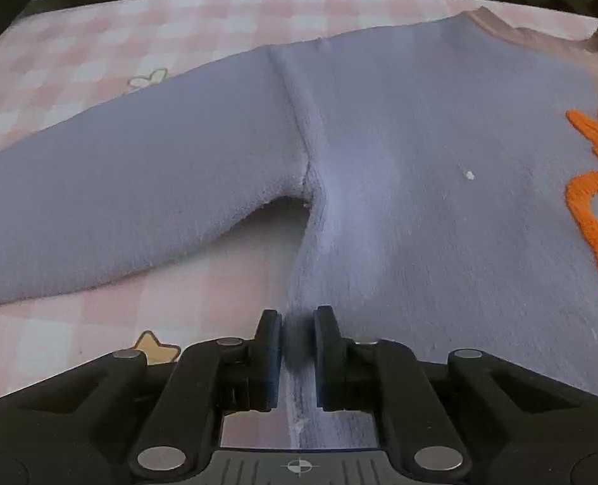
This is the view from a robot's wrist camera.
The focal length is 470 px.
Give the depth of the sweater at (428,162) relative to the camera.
22.0 centimeters

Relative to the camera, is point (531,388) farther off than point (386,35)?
No

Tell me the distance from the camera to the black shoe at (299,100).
Not in the image

